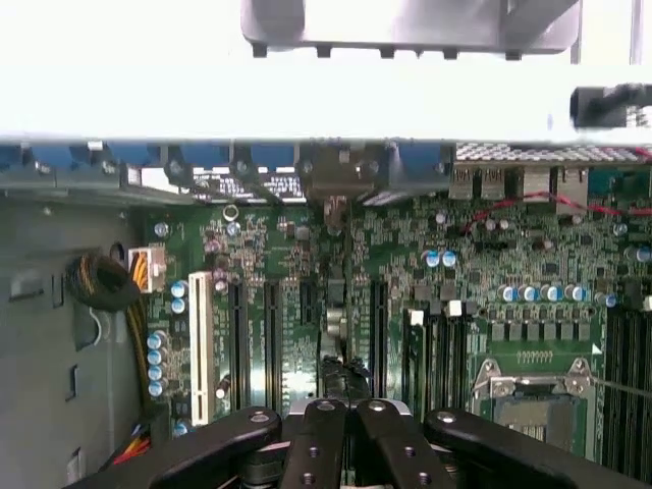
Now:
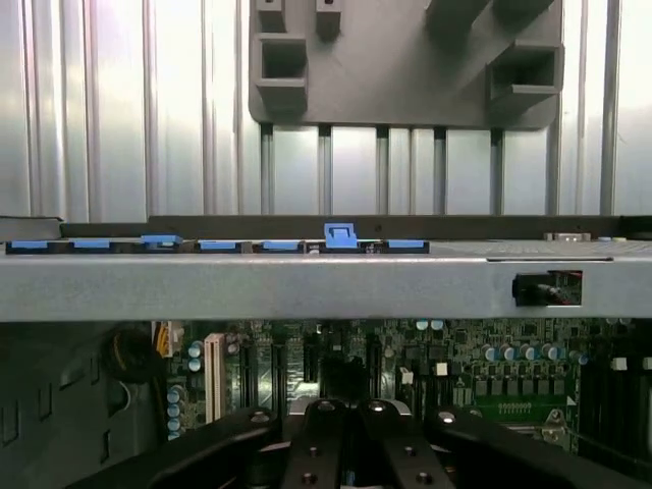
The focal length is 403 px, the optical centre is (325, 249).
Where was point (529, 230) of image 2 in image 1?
hidden
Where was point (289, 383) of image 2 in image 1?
[285, 326]
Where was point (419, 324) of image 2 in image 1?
[429, 260]
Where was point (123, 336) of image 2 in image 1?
[93, 257]
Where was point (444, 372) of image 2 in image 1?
[458, 311]
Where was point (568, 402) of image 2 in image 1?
[594, 351]
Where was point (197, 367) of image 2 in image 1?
[180, 308]
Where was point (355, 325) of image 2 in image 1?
[357, 263]
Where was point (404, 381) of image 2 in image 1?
[414, 322]
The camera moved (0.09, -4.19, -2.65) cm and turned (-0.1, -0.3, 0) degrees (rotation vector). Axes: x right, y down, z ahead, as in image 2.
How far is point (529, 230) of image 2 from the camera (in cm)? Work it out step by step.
Match in image 1: hidden, so can't triangulate
Depth ~ 26.2 cm
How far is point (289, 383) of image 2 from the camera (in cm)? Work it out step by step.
Match in image 1: (285, 326)
Lens distortion: small
Corrected for the turn = (285, 326) rotated by (0.1, 0.3, 0) degrees = (287, 325)
Shift in y = 325 - 383 = -58 px
Pixels from centre = 325 - 249 = 76 px
Depth = (focal length * move down - pixels from centre * move ahead) / shift = (403 * (-4.19) - 76 * (-2.65)) / (-58) = (-1688.57 - (-201.4)) / (-58) = -1487.17 / (-58) = 25.6 cm
